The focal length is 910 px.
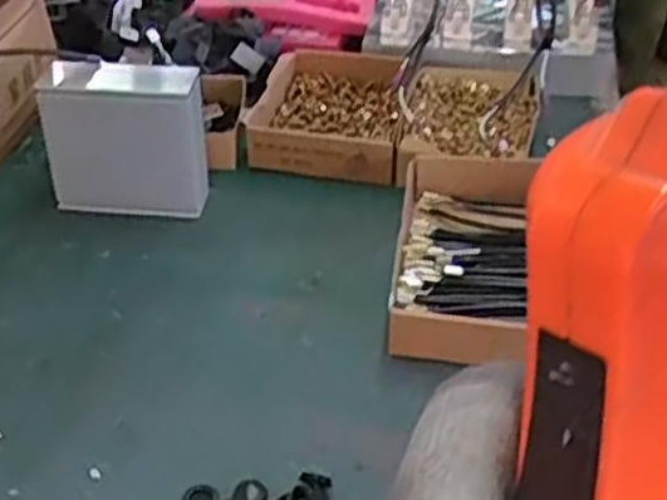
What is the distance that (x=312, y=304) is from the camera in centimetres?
86.8

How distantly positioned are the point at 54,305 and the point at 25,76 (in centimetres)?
32.7

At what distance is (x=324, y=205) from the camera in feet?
3.279

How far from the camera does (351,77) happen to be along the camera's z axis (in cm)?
114.8

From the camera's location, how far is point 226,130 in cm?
104.6

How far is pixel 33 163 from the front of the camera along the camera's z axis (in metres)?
1.051

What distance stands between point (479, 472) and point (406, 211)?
32.72 inches

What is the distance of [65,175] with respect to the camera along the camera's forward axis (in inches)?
37.59

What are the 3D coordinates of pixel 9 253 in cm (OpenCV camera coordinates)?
(-33.2, 0.3, 92.2)

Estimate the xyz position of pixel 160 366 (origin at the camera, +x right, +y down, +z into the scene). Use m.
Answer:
(-0.151, 0.101, 0.790)

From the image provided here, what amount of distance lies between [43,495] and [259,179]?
0.461 meters

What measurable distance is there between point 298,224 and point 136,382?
276 mm

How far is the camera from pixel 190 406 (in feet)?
2.490

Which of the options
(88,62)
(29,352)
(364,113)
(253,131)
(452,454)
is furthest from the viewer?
(364,113)

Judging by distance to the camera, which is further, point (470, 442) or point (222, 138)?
point (222, 138)

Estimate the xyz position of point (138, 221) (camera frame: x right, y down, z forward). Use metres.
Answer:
(-0.210, -0.030, 0.976)

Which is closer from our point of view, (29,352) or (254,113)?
(29,352)

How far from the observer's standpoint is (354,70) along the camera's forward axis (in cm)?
114.1

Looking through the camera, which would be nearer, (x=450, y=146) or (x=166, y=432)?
(x=166, y=432)

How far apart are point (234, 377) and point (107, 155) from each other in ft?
0.980

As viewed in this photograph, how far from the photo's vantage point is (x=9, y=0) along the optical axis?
1004 millimetres

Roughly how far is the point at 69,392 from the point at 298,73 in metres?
0.571

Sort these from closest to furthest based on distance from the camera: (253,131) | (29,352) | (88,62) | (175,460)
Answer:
1. (175,460)
2. (29,352)
3. (88,62)
4. (253,131)
